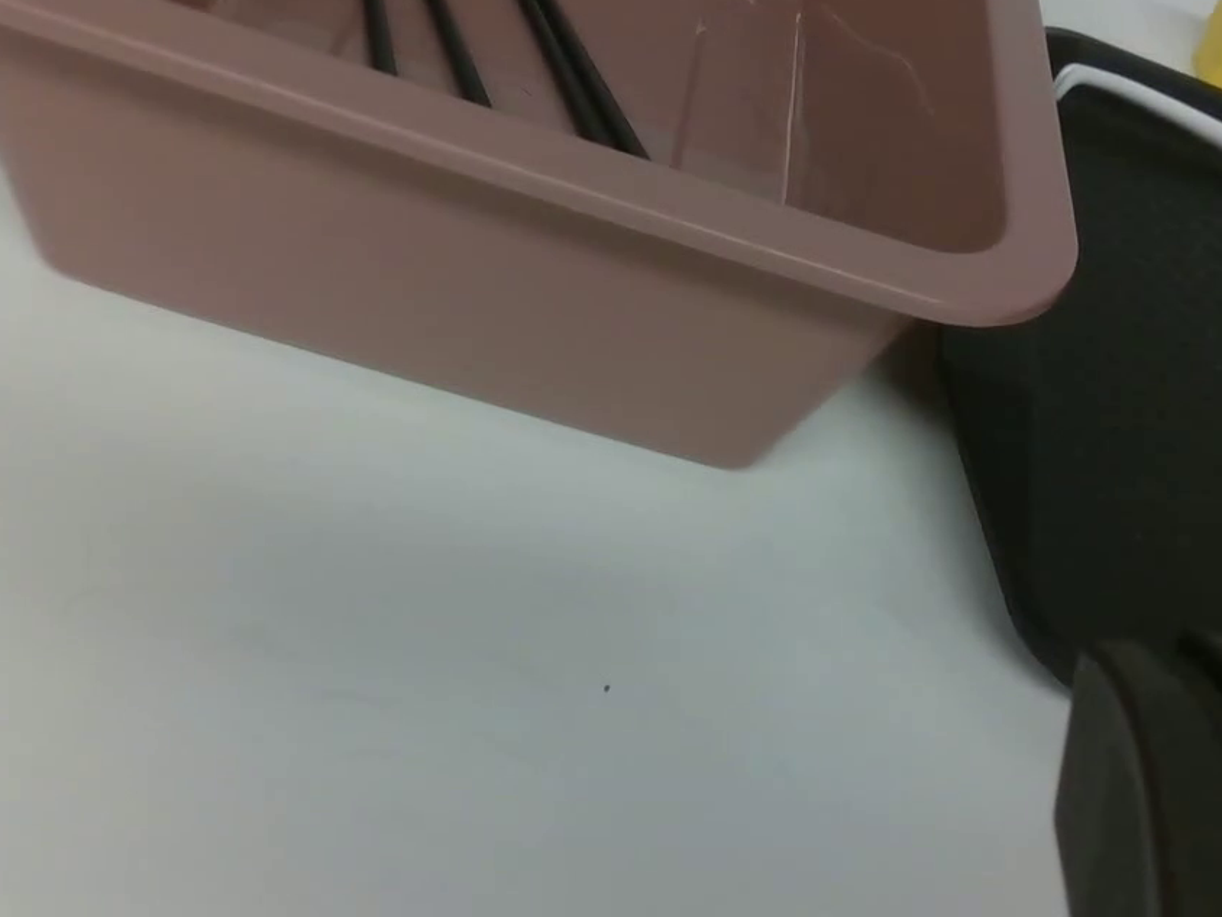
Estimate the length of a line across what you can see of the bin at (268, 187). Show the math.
Real span ≈ 19.8 cm
Edges: (6, 170), (1064, 170)
Apparent span = 1064 − 6 = 1058 px
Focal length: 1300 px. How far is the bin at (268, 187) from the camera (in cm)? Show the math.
Distance = focal length × real span ÷ apparent span = 1300 × 19.8 ÷ 1058 = 24.3 cm
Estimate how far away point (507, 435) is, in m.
0.283
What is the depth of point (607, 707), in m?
0.246
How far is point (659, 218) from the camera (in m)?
0.210
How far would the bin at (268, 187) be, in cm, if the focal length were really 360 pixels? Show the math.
Distance = focal length × real span ÷ apparent span = 360 × 19.8 ÷ 1058 = 6.7 cm
